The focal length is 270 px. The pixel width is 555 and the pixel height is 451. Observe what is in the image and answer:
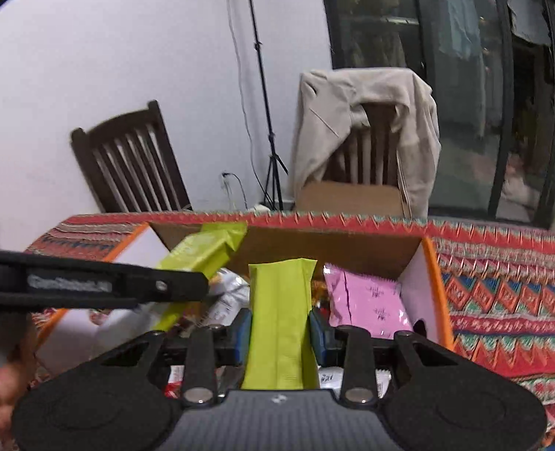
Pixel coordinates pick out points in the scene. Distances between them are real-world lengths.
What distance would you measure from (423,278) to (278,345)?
0.14 m

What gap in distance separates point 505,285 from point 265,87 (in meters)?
1.48

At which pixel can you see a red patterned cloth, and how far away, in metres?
(507,293), 0.218 metres

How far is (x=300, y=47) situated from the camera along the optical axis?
130.5 centimetres

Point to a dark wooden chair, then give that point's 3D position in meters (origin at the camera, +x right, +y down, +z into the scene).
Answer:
(132, 161), at (-0.488, -0.225, 0.812)

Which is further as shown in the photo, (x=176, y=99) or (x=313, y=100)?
(x=176, y=99)

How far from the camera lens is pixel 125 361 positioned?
69mm

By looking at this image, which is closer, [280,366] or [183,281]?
[280,366]

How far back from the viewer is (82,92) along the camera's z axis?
1.967ft

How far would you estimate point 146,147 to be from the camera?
876 millimetres

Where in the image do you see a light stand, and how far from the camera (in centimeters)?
(268, 131), 152.4 centimeters

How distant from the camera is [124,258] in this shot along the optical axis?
0.916ft

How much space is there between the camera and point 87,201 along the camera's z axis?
68.4 centimetres

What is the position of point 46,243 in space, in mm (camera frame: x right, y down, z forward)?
(-572, 27, 494)

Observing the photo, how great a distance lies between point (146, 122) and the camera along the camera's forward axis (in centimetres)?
86.6

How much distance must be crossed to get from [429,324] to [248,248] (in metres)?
0.19

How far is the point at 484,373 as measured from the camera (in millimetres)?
49

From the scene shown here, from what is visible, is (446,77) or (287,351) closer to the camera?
(287,351)

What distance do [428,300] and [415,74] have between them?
891mm

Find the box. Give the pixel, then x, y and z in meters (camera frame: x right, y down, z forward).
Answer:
(436,279), at (0.118, 0.038, 0.176)

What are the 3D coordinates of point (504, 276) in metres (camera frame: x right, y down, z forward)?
(0.274, 0.054, 0.241)
